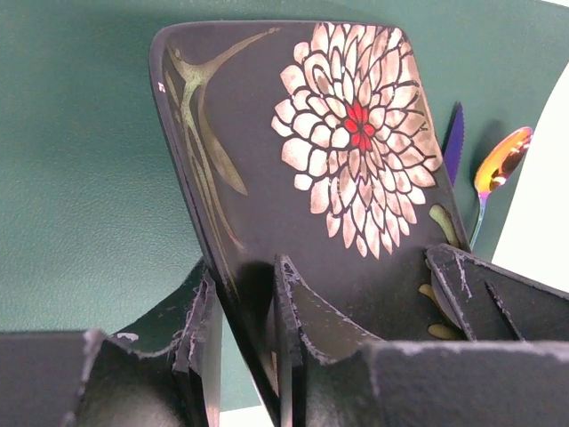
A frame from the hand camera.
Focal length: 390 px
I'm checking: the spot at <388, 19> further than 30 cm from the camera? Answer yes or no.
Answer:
no
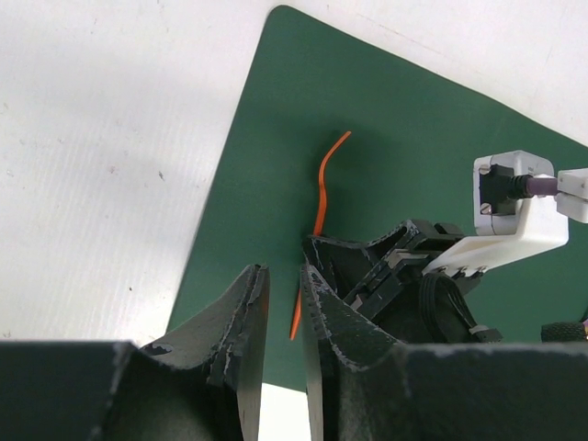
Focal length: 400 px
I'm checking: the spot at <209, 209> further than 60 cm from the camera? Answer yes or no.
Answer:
no
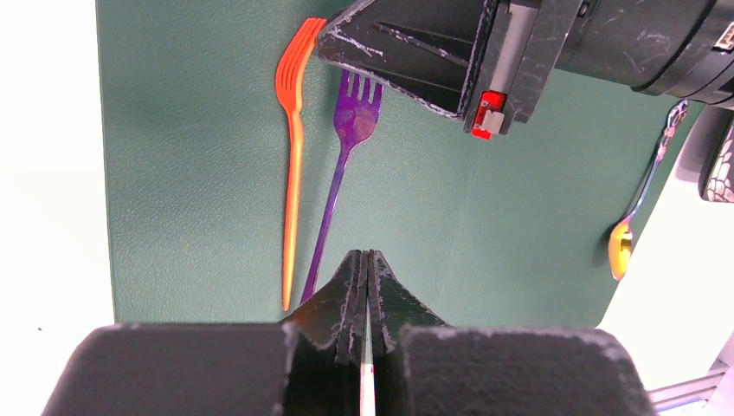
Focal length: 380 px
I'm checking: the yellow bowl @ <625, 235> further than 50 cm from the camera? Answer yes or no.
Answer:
no
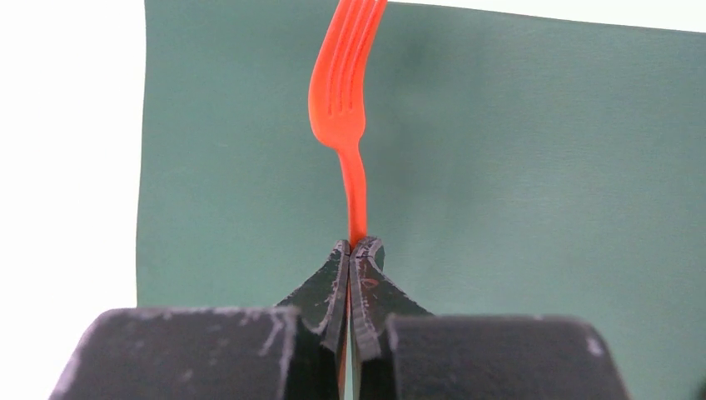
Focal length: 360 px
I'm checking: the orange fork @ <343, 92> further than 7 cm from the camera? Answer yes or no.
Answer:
yes
